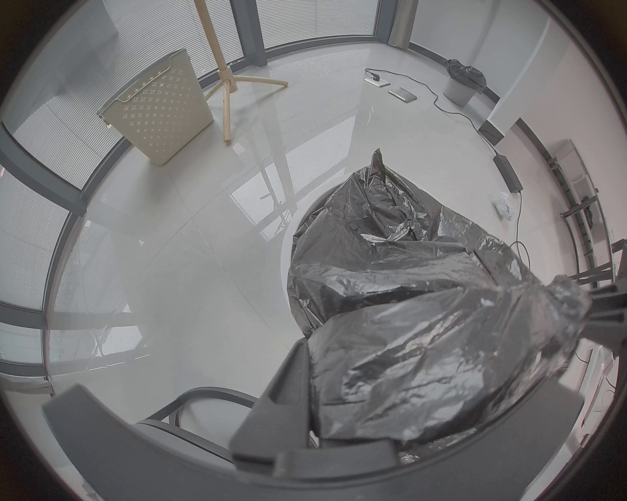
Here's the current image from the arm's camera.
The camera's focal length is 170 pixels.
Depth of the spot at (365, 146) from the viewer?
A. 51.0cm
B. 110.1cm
A
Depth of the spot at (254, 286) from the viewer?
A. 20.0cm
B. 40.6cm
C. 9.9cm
B
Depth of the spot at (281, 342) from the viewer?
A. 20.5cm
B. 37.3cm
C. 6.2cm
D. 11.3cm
B
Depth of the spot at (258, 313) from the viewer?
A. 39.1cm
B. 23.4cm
A
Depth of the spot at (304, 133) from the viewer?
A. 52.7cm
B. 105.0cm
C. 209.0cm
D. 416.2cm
A
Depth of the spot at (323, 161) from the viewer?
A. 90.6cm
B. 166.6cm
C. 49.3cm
C
